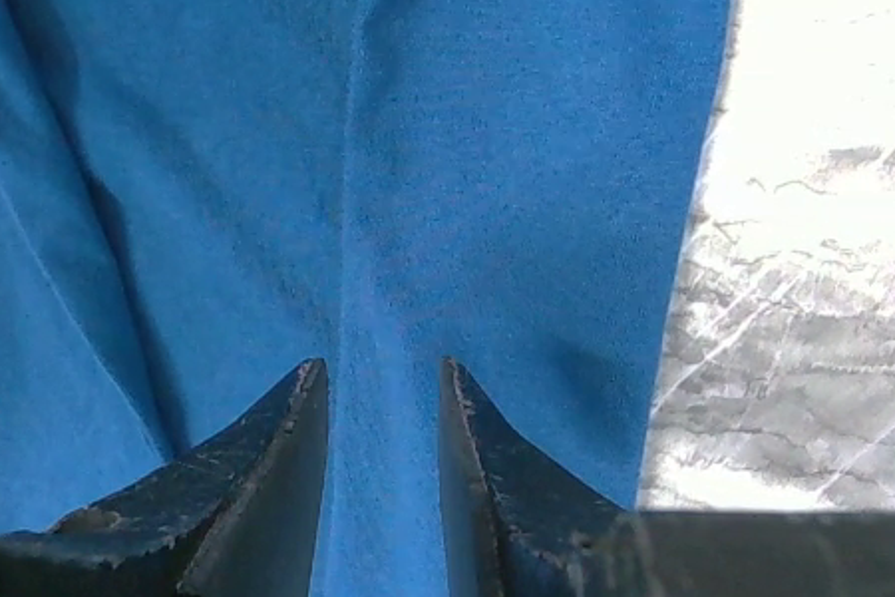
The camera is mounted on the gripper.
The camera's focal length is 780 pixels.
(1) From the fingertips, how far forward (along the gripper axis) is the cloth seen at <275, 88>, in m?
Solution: 0.074
